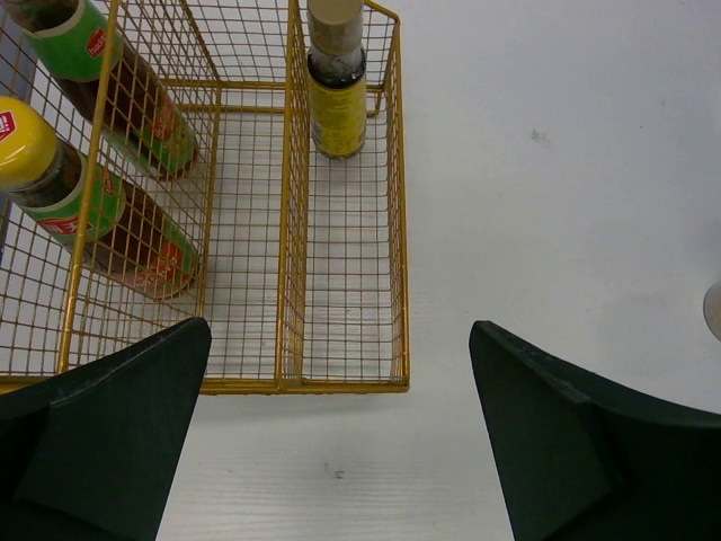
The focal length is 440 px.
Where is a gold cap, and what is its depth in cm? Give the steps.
Location: (28, 141)
Edge pixels: (28, 106), (28, 183)
Span in the image = 183 - 106 = 77 px
Actual span ≈ 2.8 cm
Depth = focal length · actual span / span in the image = 440 · 2.8 / 77 = 16.0 cm
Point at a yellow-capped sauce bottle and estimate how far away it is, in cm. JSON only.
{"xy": [336, 56], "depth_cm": 24.3}
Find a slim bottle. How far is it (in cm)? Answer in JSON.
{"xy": [76, 62], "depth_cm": 21.8}
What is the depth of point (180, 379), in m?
0.127
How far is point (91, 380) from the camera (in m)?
0.091
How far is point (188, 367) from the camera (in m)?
0.132
